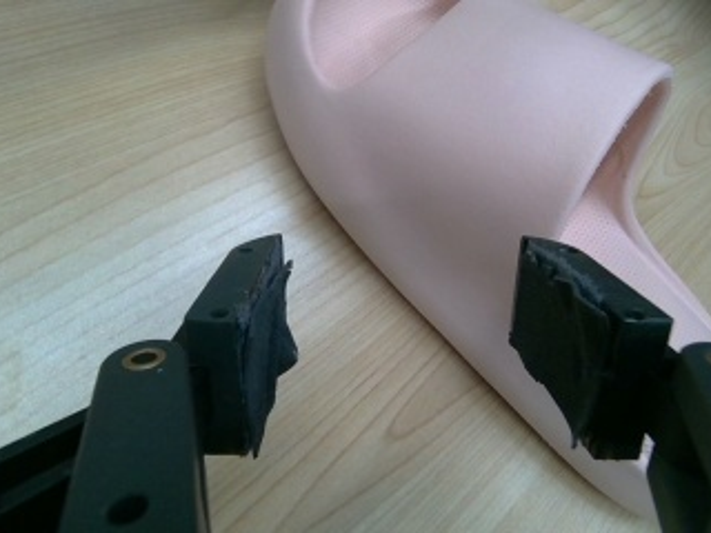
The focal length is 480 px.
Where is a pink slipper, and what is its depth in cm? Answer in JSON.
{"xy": [465, 112], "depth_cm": 14.7}
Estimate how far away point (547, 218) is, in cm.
13.6
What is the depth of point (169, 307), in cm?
15.3
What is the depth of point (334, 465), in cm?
15.3
